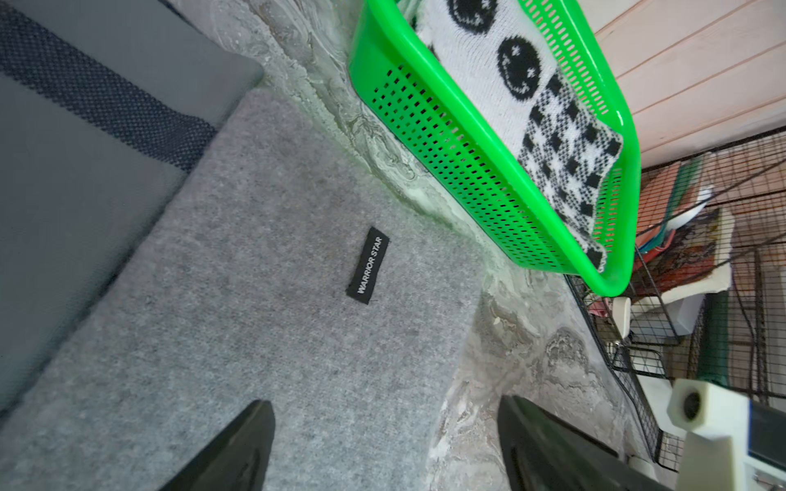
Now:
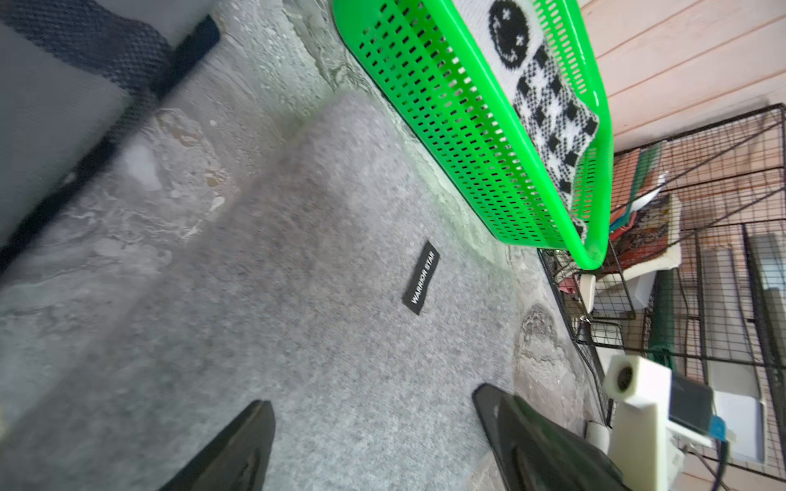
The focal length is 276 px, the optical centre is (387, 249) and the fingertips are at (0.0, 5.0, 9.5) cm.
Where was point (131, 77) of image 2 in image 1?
[188, 160]
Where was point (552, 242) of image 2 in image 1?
[567, 268]
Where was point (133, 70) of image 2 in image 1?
[190, 155]
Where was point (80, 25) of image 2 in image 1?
[155, 125]
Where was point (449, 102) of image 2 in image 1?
[453, 145]
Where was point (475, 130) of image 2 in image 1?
[480, 168]
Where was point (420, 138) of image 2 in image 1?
[432, 173]
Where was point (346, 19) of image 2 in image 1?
[360, 80]
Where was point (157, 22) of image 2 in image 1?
[207, 116]
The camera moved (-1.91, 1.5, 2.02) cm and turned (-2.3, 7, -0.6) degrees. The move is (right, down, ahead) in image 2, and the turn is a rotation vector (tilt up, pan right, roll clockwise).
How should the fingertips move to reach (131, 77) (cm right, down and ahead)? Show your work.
Match in image 1: (188, 160)
Lens distortion: small
With the camera's turn undone = (188, 160) rotated by (2.3, -7, 0.6) degrees = (129, 135)
Parallax in y = 135 - 77 = 58 px
Pixels from centre = 135 - 249 = -114 px
Depth = (focal length * move down - pixels from centre * move ahead) / parallax = (276 * 1.5 - (-114) * 2.02) / 58 = (414 - (-230.28)) / 58 = 644.28 / 58 = 11.1 cm
Right of the camera ~ -10.3 cm
Down from the camera ~ -6.5 cm
From the fingertips = (right, down, depth) - fingertips = (-10.3, -6.5, 11.1) - (0.0, 5.0, 9.5) = (-10.3, -11.5, 1.6) cm
Between the fingers? no
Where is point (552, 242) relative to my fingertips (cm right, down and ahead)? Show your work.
Match in image 1: (567, 268)
Lens distortion: small
With the camera's turn undone = (567, 268) rotated by (2.3, -7, 0.6) degrees = (522, 258)
Parallax in x = 522 - 552 = -30 px
Pixels from centre = 522 - 387 = 135 px
Depth = (focal length * move right - pixels from centre * move ahead) / parallax = (276 * (-1.91) - 135 * 2.02) / (-30) = (-527.16 - 272.7) / (-30) = -799.86 / (-30) = 26.7 cm
Right of the camera ~ 16.1 cm
Down from the camera ~ -0.6 cm
From the fingertips = (right, down, depth) - fingertips = (16.1, -0.6, 26.7) - (0.0, 5.0, 9.5) = (16.1, -5.6, 17.2) cm
Between the fingers? no
